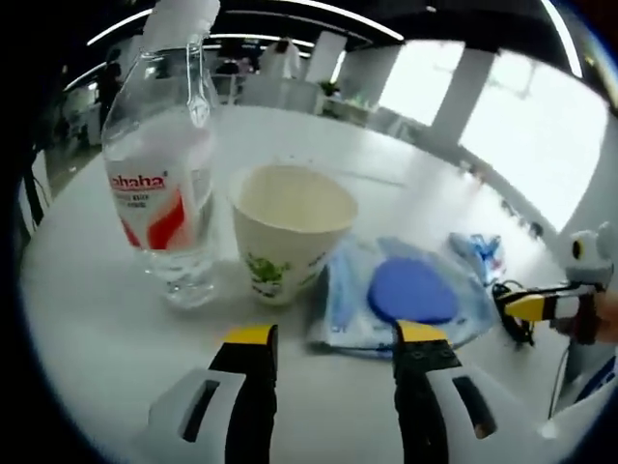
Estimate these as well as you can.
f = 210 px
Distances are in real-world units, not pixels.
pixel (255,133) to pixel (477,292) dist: 52 cm
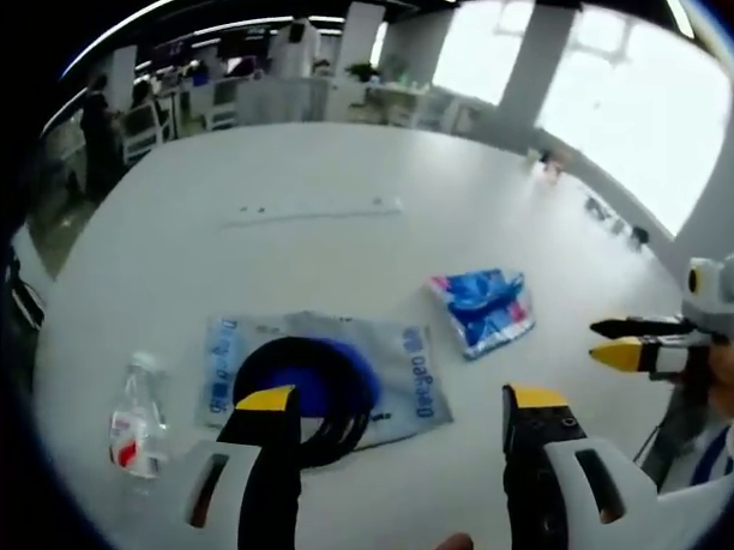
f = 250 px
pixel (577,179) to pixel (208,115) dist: 314 cm
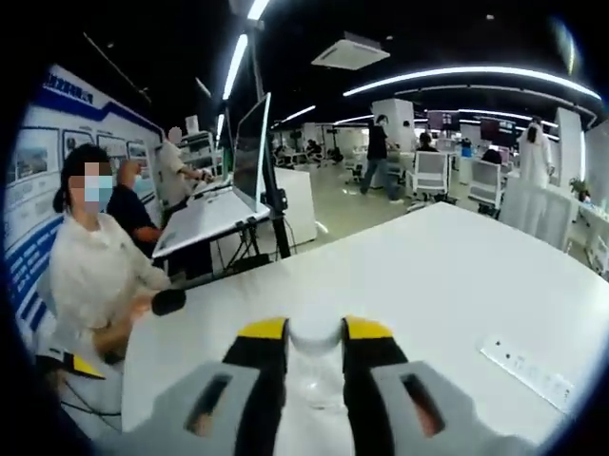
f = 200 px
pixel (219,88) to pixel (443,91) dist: 544 cm
